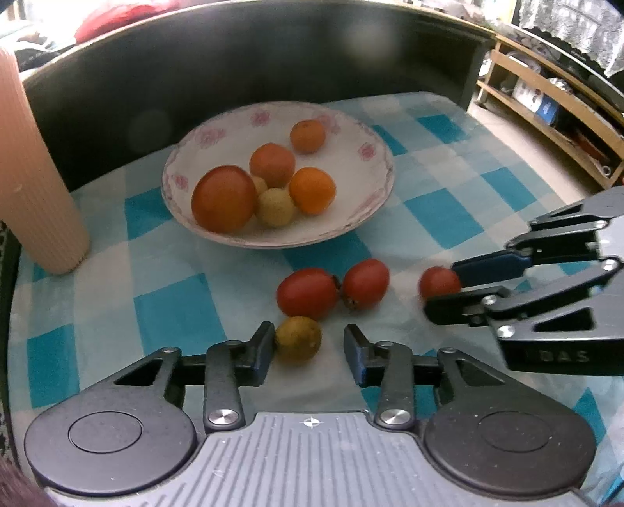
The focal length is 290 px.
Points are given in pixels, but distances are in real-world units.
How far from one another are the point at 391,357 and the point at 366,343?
0.023 metres

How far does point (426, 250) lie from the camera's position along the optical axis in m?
0.206

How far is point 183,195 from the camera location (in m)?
0.198

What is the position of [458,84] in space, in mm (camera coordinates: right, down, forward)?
(229, -281, 349)

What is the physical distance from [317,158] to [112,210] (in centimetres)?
19.5

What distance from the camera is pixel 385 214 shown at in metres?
0.224

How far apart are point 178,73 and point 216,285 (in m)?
0.196

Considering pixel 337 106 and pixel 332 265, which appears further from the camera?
pixel 337 106

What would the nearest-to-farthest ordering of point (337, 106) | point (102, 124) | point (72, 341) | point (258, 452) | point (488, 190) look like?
point (258, 452) < point (72, 341) < point (102, 124) < point (488, 190) < point (337, 106)

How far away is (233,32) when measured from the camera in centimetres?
19.1

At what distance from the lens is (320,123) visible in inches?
10.18

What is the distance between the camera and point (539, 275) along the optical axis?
195mm

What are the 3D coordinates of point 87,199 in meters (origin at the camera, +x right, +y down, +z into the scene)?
(-0.227, -0.066, 0.226)

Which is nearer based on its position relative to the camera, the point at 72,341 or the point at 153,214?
the point at 72,341

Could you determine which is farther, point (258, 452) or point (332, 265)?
point (332, 265)

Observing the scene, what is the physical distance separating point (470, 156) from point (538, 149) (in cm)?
108.4

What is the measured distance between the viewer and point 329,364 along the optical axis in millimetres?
159

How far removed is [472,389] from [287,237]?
14.9cm

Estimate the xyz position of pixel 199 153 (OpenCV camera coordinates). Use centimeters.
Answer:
(-9.9, -9.8, 23.3)

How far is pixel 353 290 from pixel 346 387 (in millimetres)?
55

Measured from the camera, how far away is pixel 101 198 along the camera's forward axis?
0.226 meters

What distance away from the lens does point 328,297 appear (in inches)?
6.36

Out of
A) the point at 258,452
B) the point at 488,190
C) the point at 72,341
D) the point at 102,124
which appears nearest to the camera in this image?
the point at 258,452
